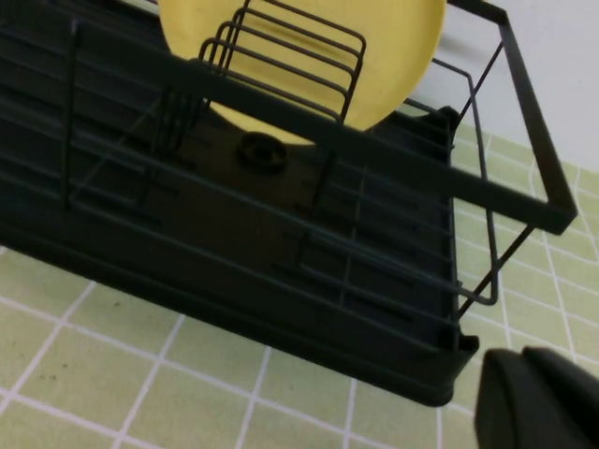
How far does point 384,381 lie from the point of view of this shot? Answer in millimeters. around 329 mm
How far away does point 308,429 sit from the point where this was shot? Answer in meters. around 0.297 m
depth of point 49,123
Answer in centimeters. around 38.2 cm
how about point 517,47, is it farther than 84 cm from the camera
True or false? false
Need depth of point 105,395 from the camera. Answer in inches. around 10.9 in
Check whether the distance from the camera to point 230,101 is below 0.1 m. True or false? false
